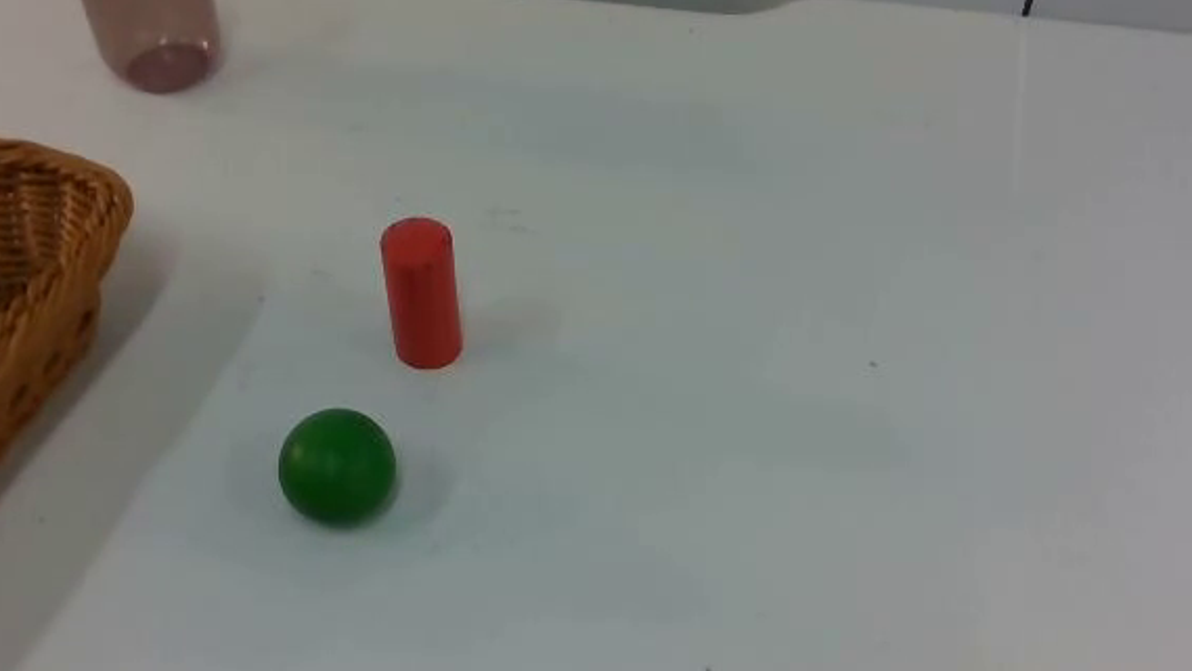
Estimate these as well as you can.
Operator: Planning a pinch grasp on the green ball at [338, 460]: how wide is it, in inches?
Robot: That'd be about 1.7 in.
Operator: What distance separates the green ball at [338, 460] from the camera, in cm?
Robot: Maybe 47.1 cm.
